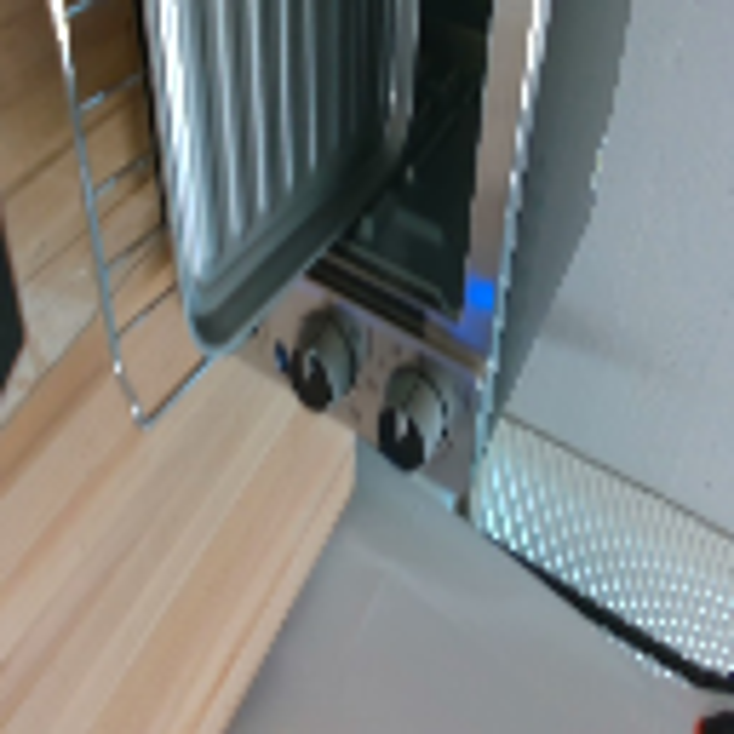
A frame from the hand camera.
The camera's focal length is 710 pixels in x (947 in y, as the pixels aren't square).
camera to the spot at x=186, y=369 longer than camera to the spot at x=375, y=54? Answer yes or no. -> Yes.
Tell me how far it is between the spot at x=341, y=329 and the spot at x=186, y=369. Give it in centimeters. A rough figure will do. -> Around 15cm.
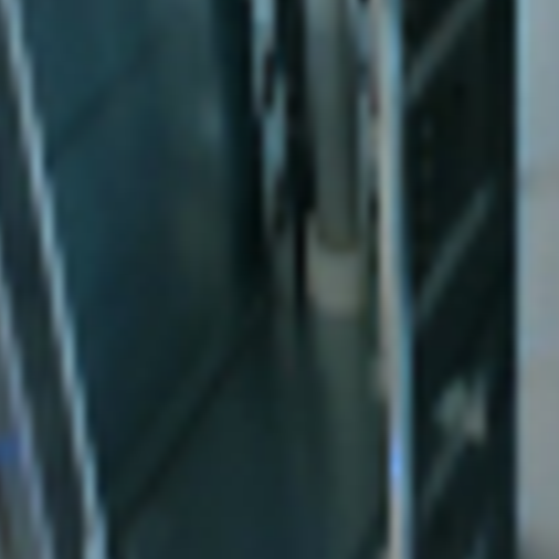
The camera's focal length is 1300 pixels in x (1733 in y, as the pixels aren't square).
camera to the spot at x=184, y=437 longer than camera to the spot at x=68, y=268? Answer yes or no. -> Yes.
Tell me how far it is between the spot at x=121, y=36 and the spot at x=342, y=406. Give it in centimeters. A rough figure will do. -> Around 7cm.
